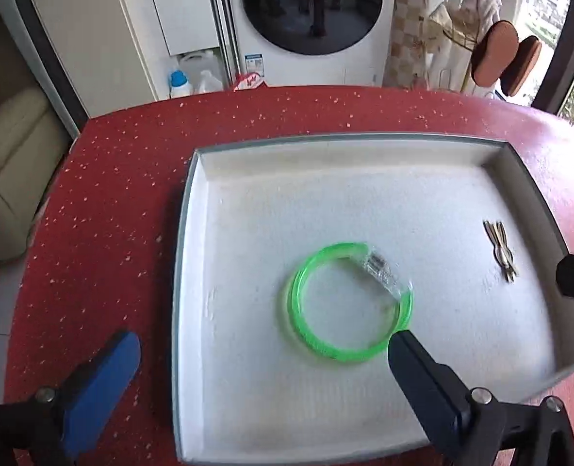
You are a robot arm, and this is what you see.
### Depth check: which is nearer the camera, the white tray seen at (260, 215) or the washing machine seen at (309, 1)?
white tray

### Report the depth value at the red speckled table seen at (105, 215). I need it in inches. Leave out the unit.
9.0

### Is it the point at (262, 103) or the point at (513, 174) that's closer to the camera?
point at (513, 174)

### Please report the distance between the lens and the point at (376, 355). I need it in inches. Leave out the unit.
6.4

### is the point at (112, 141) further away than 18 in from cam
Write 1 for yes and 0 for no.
0

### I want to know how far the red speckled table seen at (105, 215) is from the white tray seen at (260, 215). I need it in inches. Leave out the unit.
5.6

